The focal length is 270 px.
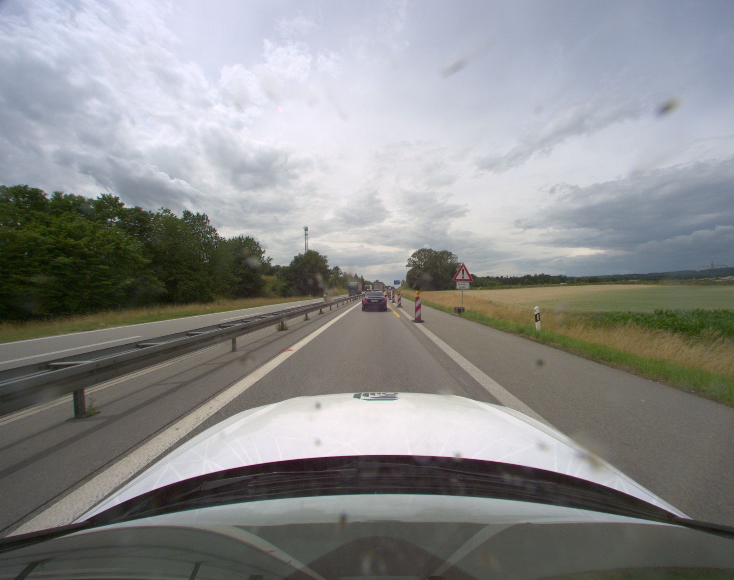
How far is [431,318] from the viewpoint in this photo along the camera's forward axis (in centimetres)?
1441

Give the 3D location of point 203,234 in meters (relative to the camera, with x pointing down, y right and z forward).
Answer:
(-9.54, -30.07, 48.94)

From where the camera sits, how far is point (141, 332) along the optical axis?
12.8 metres

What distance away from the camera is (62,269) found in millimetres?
26381

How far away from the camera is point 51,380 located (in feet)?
10.2

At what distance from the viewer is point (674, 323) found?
17114 millimetres

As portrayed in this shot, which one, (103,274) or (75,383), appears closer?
(75,383)

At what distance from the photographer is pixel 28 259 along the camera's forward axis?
2498 cm

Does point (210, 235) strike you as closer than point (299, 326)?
No

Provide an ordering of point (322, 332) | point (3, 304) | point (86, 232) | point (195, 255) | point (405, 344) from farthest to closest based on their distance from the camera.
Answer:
point (195, 255) → point (86, 232) → point (3, 304) → point (322, 332) → point (405, 344)

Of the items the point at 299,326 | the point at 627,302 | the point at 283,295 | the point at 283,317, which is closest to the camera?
the point at 283,317

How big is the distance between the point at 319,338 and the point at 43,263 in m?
36.5

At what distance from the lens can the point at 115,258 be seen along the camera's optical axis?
32.8 metres

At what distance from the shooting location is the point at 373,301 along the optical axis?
733 inches

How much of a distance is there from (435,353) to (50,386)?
244 inches

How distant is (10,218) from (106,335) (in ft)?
101

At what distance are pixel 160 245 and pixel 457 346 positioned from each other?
1811 inches

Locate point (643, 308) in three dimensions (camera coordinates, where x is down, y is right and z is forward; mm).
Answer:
(2171, 30238, 30577)

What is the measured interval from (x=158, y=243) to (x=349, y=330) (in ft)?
138

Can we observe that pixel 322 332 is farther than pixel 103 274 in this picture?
No

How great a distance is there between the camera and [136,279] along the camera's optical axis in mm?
34220

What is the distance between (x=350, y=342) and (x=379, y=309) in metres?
13.4

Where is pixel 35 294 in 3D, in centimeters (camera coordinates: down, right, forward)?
(52, -2978, 2431)
